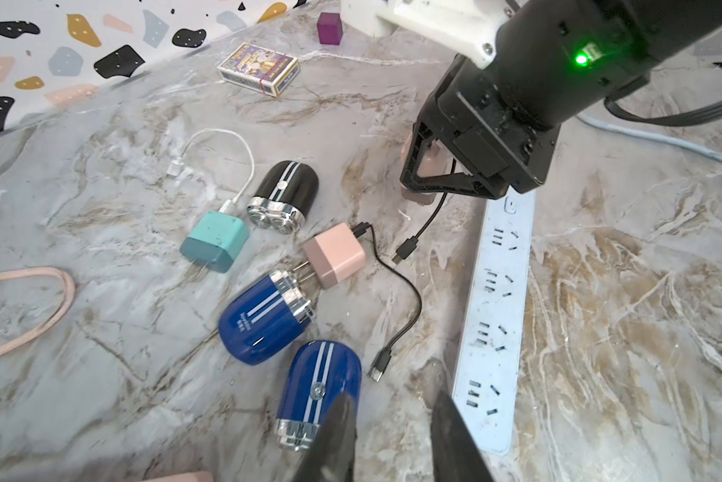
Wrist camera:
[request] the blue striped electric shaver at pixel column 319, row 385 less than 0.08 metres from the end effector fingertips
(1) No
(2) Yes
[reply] 1
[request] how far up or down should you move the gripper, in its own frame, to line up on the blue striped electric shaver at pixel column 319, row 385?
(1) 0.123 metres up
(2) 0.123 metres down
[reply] 2
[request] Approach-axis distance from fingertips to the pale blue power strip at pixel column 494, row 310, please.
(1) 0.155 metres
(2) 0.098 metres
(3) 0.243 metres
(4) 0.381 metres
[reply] 1
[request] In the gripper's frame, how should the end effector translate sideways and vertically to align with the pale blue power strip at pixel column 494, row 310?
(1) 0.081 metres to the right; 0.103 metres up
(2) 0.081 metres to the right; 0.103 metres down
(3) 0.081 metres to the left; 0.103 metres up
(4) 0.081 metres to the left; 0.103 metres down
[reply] 2
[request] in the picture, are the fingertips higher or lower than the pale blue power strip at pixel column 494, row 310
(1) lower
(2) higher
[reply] 1
